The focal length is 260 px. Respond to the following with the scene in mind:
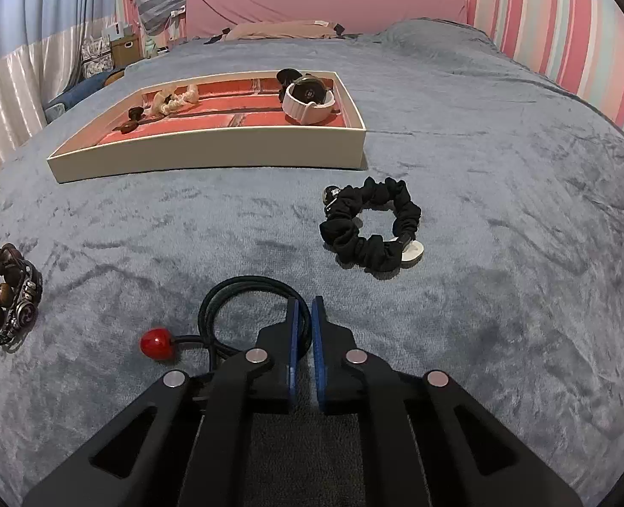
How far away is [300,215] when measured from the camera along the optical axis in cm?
16.2

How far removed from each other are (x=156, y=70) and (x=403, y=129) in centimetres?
85.0

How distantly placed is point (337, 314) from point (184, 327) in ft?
0.239

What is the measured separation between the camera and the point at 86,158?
6.75 inches

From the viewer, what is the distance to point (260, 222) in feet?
0.510

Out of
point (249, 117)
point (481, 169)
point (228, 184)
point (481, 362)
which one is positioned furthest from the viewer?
point (249, 117)

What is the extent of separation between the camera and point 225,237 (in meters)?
0.145

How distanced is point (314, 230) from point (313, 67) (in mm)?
515

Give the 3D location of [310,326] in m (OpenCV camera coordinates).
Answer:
(-0.001, 0.033, 0.114)

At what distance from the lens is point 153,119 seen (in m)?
0.278

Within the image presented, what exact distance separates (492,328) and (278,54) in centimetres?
81.7

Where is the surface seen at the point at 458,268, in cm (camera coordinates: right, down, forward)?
(8.7, 1.0, 14.0)

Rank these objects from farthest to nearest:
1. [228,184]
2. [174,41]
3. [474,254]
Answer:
[174,41], [228,184], [474,254]

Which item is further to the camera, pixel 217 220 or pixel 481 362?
pixel 217 220

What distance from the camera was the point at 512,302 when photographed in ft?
0.410

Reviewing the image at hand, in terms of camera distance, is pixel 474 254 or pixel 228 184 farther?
pixel 228 184

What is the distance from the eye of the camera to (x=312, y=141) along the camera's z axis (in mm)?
182

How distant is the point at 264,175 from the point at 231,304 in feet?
0.349

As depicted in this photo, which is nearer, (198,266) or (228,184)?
(198,266)

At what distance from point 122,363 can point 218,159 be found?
6.34 inches

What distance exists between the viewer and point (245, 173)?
0.188m

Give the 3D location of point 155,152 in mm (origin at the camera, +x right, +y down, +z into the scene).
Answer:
(-130, -83, 179)

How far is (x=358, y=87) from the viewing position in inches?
15.17
